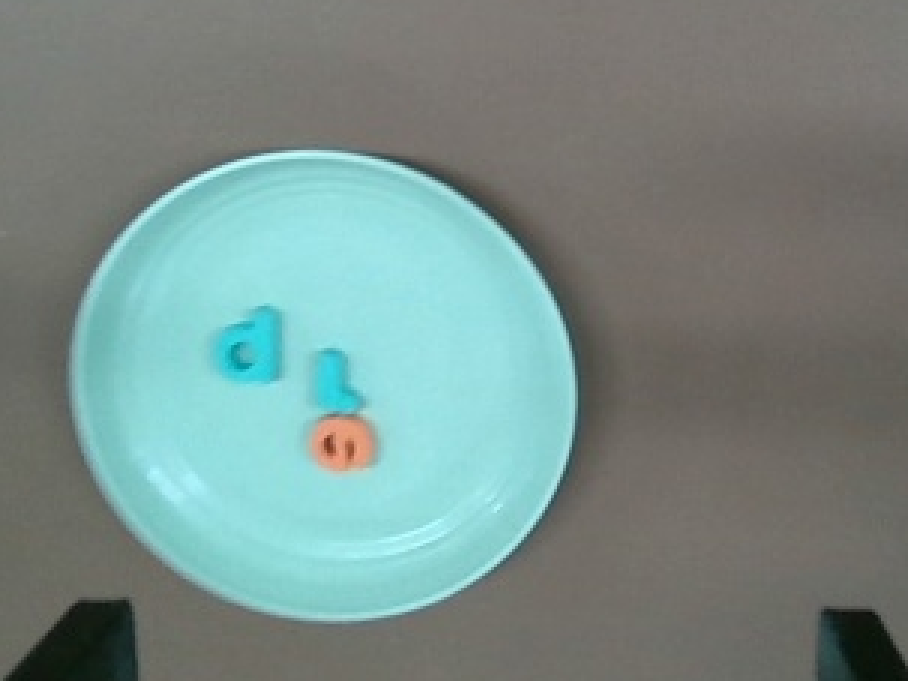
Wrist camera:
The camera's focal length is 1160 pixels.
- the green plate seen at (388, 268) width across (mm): 201
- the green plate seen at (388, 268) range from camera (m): 0.468
